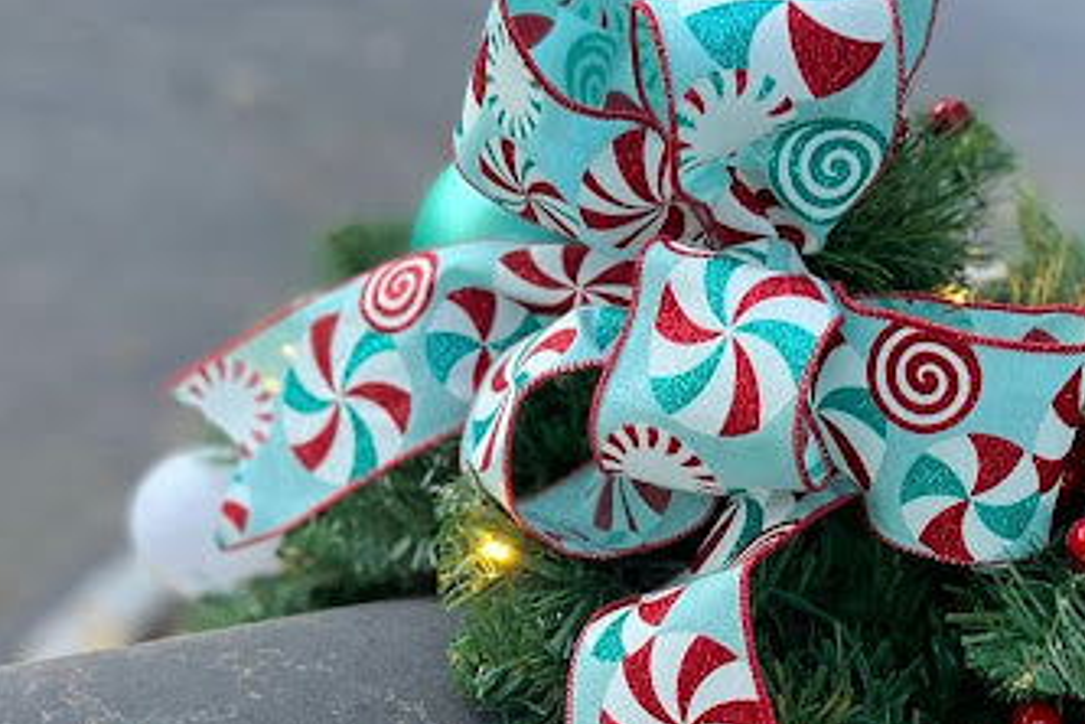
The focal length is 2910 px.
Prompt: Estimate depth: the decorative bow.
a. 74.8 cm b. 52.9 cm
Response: a.

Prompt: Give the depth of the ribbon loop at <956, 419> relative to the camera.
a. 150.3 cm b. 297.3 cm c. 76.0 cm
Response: c.

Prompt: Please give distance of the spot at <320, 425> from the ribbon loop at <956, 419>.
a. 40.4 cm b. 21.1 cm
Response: b.

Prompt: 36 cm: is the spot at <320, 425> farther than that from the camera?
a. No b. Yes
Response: b.

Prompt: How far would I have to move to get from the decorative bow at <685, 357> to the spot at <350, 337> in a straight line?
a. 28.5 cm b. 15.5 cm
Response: b.

